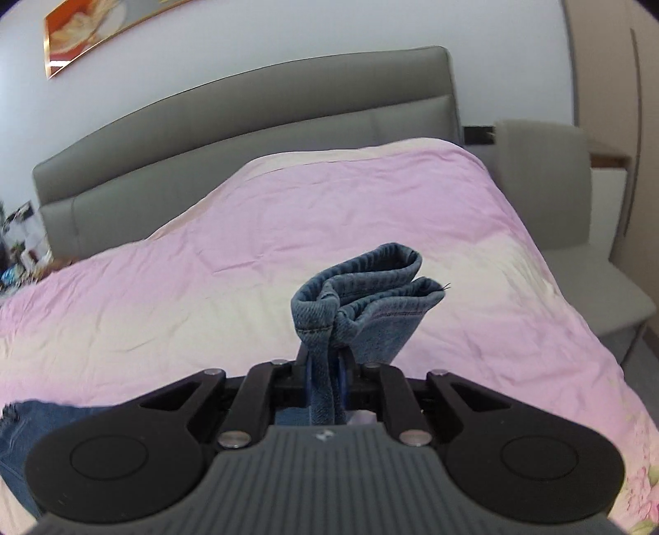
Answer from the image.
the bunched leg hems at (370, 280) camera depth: 5.5 inches
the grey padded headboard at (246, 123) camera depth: 34.6 inches
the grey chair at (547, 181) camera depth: 31.3 inches
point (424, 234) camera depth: 21.5 inches
